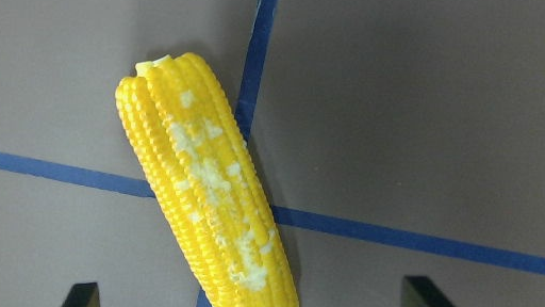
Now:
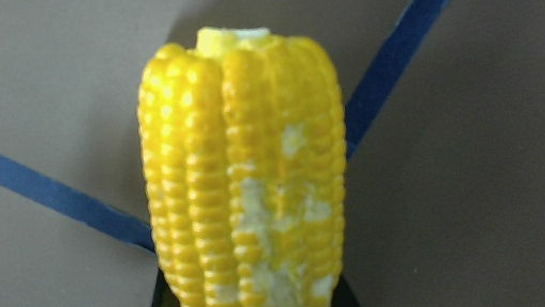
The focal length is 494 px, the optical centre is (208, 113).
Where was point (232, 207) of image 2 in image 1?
[170, 141]
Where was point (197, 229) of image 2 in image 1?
[159, 157]
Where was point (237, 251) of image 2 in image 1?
[181, 161]
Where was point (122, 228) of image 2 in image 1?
[141, 190]
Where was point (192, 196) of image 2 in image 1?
[151, 142]
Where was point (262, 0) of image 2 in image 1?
[177, 41]
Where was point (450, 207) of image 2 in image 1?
[322, 124]
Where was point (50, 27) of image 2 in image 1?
[72, 88]
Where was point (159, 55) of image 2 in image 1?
[120, 84]
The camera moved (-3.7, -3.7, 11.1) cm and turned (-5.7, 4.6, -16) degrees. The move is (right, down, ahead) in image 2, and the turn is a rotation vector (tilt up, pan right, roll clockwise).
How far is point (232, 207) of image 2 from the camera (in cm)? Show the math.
Same point in image 1: (170, 141)
Lens distortion: small
Corrected for the turn = (170, 141) rotated by (5.7, -4.6, 16) degrees = (131, 75)
Parallax in y = 75 − 207 = -132 px
Pixels from centre = 75 − 113 = -38 px
Depth = (focal length × move down − pixels from centre × move ahead) / parallax = (494 × (-3.7) − (-38) × 11.1) / (-132) = (-1827.8 − (-421.8)) / (-132) = -1406 / (-132) = 10.7 cm
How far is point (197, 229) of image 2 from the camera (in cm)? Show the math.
Same point in image 1: (159, 157)
Lens distortion: small
Corrected for the turn = (159, 157) rotated by (5.7, -4.6, 16) degrees = (116, 88)
Parallax in y = 88 − 229 = -141 px
Pixels from centre = 88 − 113 = -25 px
Depth = (focal length × move down − pixels from centre × move ahead) / parallax = (494 × (-3.7) − (-25) × 11.1) / (-141) = (-1827.8 − (-277.5)) / (-141) = -1550.3 / (-141) = 11.0 cm
